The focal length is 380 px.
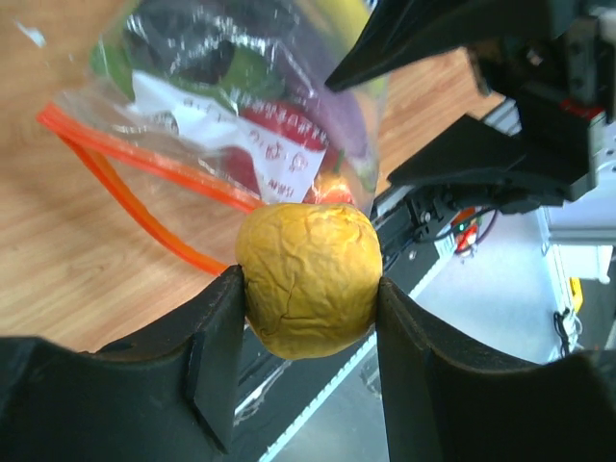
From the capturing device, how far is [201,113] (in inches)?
8.57

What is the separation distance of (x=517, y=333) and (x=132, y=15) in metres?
0.721

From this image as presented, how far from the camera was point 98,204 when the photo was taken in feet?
0.824

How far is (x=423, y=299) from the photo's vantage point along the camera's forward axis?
19.00 inches

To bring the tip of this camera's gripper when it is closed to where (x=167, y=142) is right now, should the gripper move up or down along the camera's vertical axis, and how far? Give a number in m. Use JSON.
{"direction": "up", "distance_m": 0.067}

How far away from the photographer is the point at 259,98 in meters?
0.240

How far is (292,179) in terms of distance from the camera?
0.250m

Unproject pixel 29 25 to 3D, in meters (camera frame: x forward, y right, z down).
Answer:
(0.228, -0.174, -0.128)

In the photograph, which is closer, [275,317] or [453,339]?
[453,339]

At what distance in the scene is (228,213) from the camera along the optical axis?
31.2cm

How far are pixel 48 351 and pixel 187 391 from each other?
3.5cm

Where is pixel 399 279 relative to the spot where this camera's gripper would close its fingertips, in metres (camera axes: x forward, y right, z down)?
(0.299, 0.103, 0.035)

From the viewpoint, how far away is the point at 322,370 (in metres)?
0.374

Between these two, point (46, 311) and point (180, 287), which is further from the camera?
point (180, 287)

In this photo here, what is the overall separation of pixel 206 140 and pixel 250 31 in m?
0.079

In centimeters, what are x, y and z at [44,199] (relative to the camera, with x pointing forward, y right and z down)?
(23.2, -16.8, -2.2)

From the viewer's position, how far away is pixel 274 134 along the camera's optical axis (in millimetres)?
244

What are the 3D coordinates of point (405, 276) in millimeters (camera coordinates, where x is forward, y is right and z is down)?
(456, 111, 51)

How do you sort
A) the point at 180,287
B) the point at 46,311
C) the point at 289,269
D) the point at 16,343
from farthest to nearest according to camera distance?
the point at 180,287 → the point at 46,311 → the point at 289,269 → the point at 16,343

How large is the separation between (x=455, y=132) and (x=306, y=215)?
193 mm

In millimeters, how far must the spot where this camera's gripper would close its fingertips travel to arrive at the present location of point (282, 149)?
123

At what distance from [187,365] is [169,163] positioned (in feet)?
0.461

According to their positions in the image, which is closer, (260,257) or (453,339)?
(453,339)

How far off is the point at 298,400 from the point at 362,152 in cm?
23.6

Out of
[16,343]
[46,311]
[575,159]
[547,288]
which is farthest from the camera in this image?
[547,288]

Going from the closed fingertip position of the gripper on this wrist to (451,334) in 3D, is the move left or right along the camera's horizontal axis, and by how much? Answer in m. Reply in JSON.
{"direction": "right", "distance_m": 0.033}

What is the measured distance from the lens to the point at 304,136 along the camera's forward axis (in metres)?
0.250
